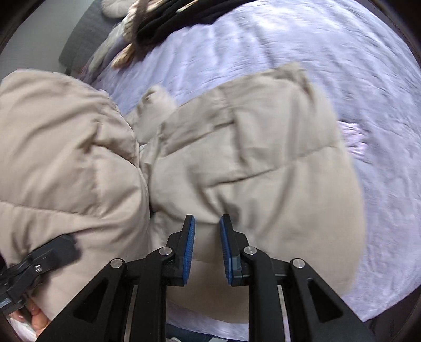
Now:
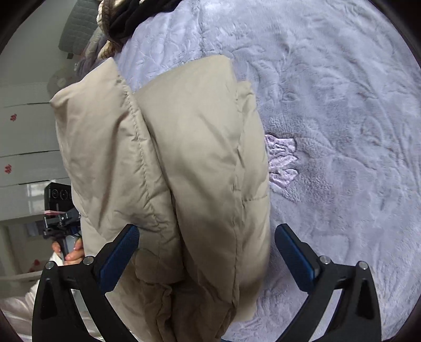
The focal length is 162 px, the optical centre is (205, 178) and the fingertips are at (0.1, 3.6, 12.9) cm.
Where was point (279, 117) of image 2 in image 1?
[346, 109]
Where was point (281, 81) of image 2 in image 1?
[340, 86]
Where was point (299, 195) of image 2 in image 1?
[372, 158]
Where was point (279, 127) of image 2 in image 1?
[348, 115]
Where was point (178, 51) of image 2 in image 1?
[238, 55]
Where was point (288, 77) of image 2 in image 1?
[344, 84]
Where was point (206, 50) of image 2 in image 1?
[275, 56]
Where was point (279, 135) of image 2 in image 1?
[348, 121]
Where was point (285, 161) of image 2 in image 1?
[357, 138]
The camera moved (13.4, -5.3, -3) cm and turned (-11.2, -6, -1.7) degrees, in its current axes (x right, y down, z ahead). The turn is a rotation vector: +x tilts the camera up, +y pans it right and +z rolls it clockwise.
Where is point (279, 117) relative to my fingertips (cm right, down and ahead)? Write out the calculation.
In image 1: (346, 109)
Lens distortion: too large to triangulate
Depth by eye ~ 12.2 cm
Right of the camera ~ 6.3 cm
Down from the camera ~ -5.2 cm
Offset = (right, down, depth) - fingertips = (6.3, -5.2, 12.2) - (0.1, 3.6, 12.9) = (6.2, -8.8, -0.7) cm
Between the fingers? no
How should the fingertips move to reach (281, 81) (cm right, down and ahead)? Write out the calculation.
In image 1: (340, 86)
Lens distortion: too large to triangulate
Depth by eye ~ 11.9 cm
Right of the camera ~ 7.0 cm
Down from the camera ~ -9.0 cm
Offset = (right, down, depth) - fingertips = (7.0, -9.0, 11.9) - (0.1, 3.6, 12.9) = (6.9, -12.6, -1.0) cm
Between the fingers? no
